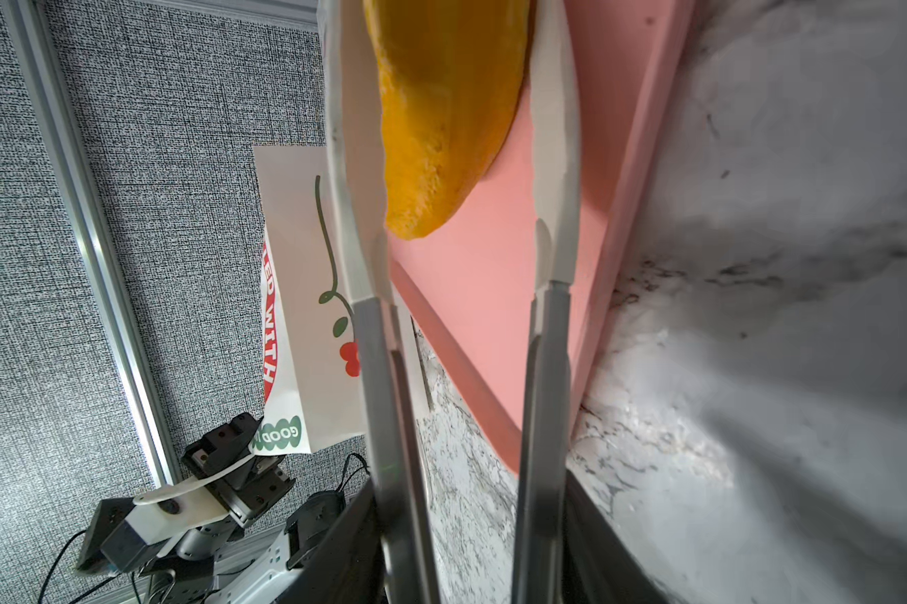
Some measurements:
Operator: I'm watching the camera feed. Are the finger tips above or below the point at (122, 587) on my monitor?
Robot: above
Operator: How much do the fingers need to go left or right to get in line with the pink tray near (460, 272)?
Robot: 7 millimetres left
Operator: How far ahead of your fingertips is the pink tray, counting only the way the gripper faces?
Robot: 130 millimetres
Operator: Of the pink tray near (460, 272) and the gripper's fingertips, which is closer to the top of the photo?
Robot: the pink tray near (460, 272)
